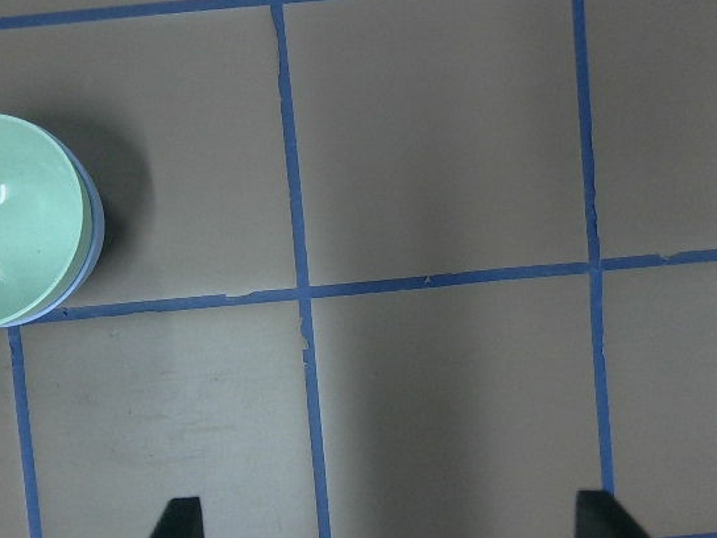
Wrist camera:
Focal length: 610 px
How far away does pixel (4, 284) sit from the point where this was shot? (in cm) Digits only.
47.1
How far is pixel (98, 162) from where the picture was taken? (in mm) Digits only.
495
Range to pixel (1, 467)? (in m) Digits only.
0.493
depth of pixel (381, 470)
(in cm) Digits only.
50.8
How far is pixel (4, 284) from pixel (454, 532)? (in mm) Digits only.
418
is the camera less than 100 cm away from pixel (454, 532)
yes
